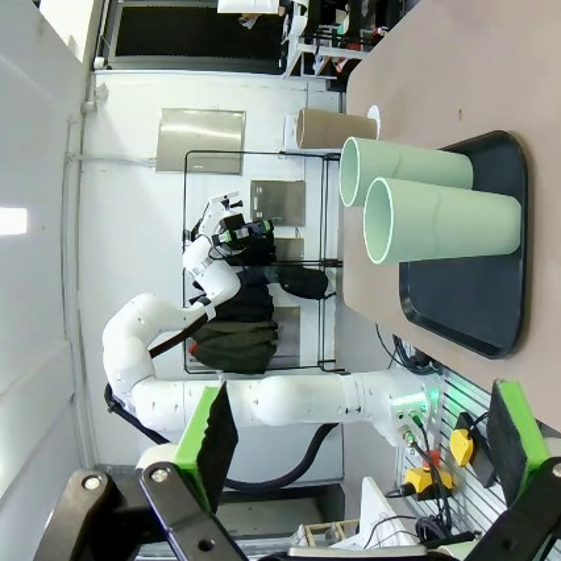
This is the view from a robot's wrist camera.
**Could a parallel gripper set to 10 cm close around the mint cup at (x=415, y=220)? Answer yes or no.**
yes

